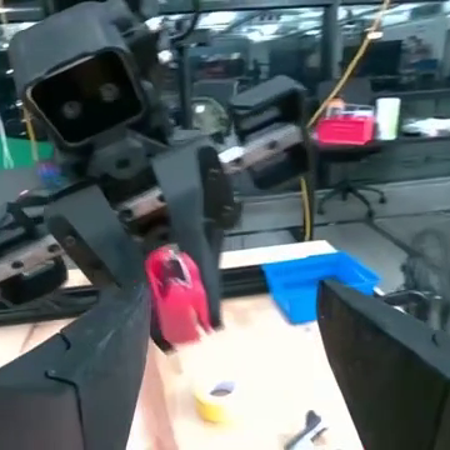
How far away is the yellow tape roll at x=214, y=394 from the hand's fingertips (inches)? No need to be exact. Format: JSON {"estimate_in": 17}
